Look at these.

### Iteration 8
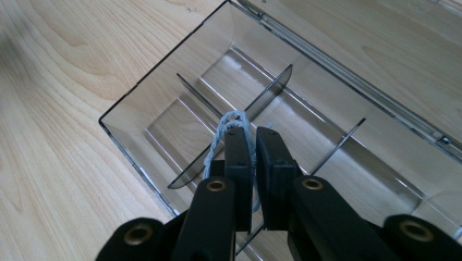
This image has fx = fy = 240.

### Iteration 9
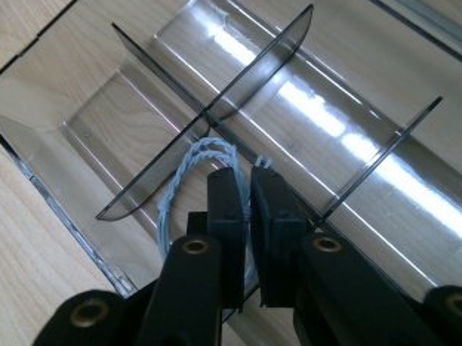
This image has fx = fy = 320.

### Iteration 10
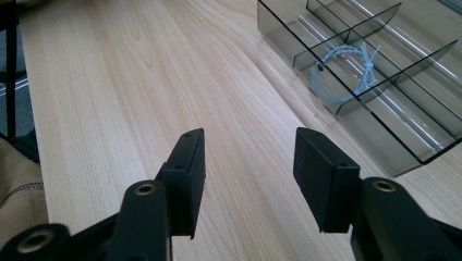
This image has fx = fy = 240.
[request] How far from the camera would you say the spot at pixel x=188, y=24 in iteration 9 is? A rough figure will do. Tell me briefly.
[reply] Looks like 16 cm.
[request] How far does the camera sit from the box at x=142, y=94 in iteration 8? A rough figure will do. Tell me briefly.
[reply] Around 17 cm.
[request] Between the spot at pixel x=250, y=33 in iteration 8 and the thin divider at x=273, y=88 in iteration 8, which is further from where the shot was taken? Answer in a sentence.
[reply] The spot at pixel x=250, y=33 in iteration 8 is more distant.
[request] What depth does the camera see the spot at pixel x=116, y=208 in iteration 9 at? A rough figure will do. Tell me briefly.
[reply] Roughly 13 cm.
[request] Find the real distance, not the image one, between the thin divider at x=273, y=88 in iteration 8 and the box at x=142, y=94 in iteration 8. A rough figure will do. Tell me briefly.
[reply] Straight line: 9 cm.
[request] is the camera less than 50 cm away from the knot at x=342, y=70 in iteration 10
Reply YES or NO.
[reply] YES
